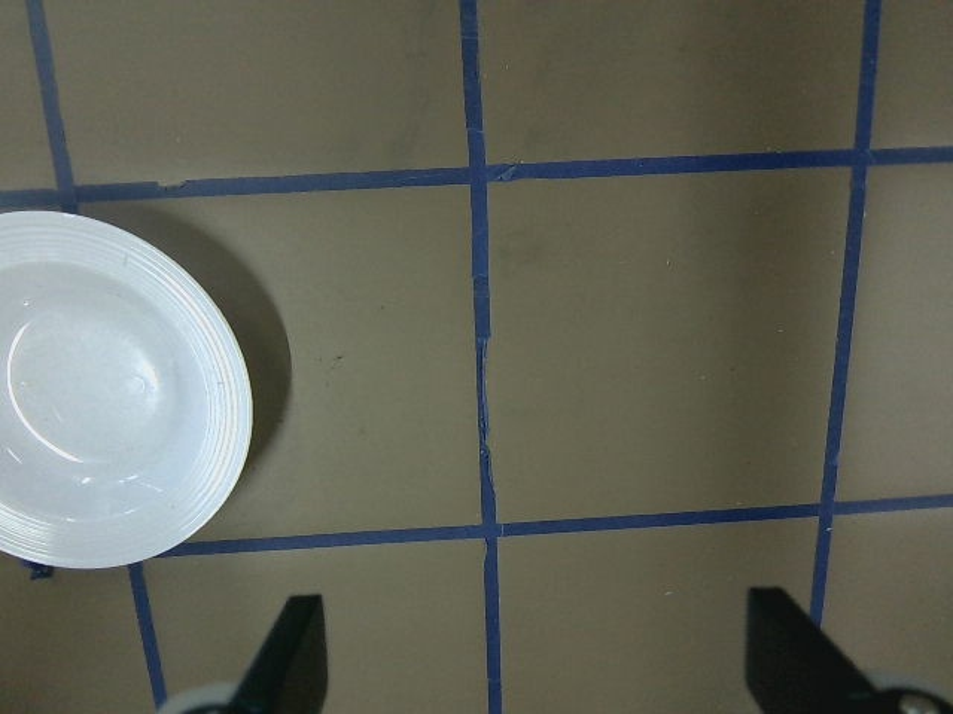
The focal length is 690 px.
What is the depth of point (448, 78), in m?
0.406
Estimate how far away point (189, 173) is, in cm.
41.3
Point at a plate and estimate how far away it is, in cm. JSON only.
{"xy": [127, 390], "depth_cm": 43.5}
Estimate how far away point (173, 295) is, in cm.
40.0
